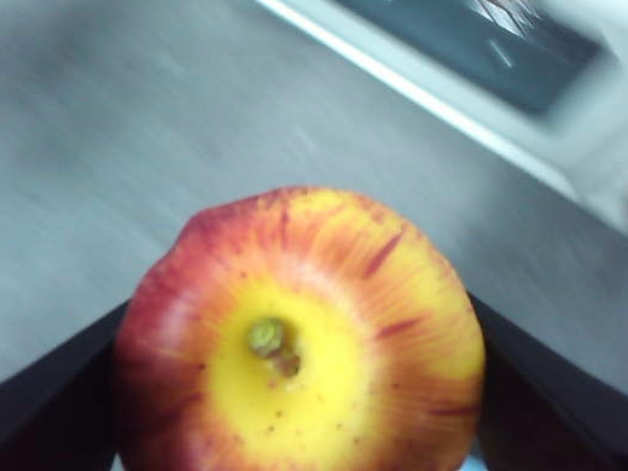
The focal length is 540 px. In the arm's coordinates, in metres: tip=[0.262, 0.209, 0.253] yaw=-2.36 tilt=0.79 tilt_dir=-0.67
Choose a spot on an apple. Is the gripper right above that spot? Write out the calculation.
Apple: pixel (298, 331)
Where the gripper would land: (300, 310)
Offset right in the picture ≈ 0.004 m
Offset up in the picture ≈ -0.010 m
Picture right, in the arm's axes = (cos(yaw), sin(yaw)) = (cos(-2.36), sin(-2.36)) = (-0.710, -0.704)
Picture up, in the arm's axes = (-sin(yaw), cos(yaw)) = (0.704, -0.710)
Move = offset right * picture right + offset up * picture up = 0.004 * (-0.710, -0.704) + (-0.010) * (0.704, -0.710) = (-0.010, 0.004) m
New position = tip + move = (0.262, 0.209) + (-0.010, 0.004) = (0.252, 0.213) m
Distance to move = sqrt((-0.010)^2 + 0.004^2) = 0.011 m
Lined up (within 0.02 m)? 0.011 < 0.02, so yes
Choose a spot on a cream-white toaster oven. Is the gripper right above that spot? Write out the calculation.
Cream-white toaster oven: pixel (576, 133)
Where the gripper would land: (300, 310)
Offset right in the picture ≈ 0.130 m
Offset up in the picture ≈ 0.116 m
Picture right, in the arm's axes = (cos(yaw), sin(yaw)) = (cos(-2.36), sin(-2.36)) = (-0.710, -0.704)
Picture up, in the arm's axes = (-sin(yaw), cos(yaw)) = (0.704, -0.710)
Move = offset right * picture right + offset up * picture up = 0.130 * (-0.710, -0.704) + 0.116 * (0.704, -0.710) = (-0.011, -0.174) m
New position = tip + move = (0.262, 0.209) + (-0.011, -0.174) = (0.251, 0.035) m
Distance to move = sqrt((-0.011)^2 + (-0.174)^2) = 0.174 m
Lined up (within 0.02 m)? 0.174 >= 0.02, so no
